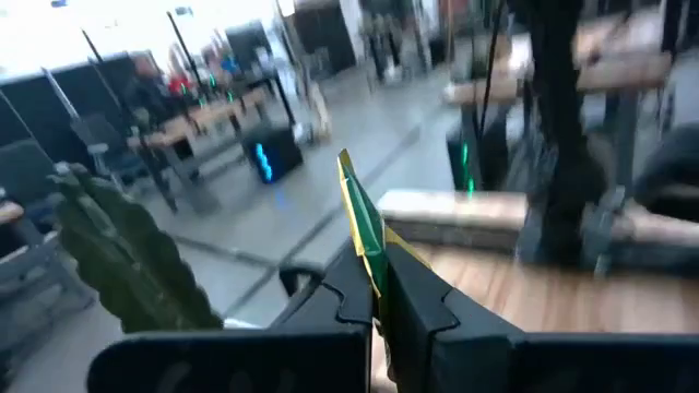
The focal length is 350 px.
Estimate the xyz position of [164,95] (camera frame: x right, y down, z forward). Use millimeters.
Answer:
(-2000, -1109, 3746)

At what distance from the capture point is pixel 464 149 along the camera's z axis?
188.9 centimetres

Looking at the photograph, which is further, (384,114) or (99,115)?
(384,114)

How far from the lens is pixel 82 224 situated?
255 millimetres

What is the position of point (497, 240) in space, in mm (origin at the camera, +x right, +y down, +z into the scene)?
(250, 71, 607)

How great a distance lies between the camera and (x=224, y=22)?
4.076 meters

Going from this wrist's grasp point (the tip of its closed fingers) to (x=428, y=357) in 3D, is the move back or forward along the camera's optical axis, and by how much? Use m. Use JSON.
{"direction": "back", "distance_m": 0.047}

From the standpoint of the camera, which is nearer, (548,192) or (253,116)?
(548,192)

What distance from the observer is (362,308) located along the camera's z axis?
6.5 centimetres

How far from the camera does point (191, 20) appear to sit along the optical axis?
12.789 ft

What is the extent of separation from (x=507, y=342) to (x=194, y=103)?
172.81 inches

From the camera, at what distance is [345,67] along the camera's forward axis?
4930 mm

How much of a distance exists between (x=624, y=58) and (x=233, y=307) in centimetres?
225.5

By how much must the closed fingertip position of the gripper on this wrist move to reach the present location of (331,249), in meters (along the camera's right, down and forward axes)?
(-0.146, 0.313, 2.245)

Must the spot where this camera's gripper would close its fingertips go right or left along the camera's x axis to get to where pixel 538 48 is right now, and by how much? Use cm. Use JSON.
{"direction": "right", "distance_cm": 21.8}

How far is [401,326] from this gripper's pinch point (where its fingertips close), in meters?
0.032

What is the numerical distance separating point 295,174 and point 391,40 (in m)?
2.920

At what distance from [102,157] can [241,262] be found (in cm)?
216.1

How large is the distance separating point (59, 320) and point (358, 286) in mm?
3388

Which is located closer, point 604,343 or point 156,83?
point 604,343

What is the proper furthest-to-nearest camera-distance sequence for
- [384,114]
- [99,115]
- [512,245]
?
[384,114]
[99,115]
[512,245]

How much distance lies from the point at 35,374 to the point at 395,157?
9.830 feet

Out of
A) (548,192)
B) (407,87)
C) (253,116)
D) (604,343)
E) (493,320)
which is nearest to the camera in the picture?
(604,343)

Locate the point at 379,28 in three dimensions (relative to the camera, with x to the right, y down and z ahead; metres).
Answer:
(0.415, -2.566, 5.300)

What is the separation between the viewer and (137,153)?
3603 millimetres

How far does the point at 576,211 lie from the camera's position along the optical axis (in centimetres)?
50.3

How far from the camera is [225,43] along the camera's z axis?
3981 mm
